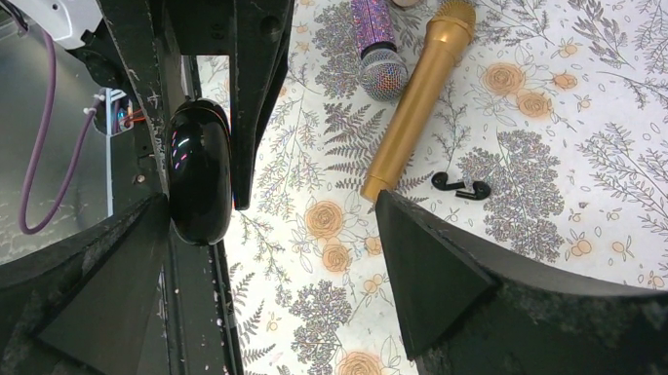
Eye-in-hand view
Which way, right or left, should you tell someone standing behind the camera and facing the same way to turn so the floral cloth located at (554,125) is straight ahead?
right
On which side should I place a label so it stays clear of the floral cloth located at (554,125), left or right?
left
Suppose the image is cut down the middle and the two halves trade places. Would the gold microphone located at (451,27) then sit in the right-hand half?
no
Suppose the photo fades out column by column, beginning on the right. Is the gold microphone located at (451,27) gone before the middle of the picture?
yes
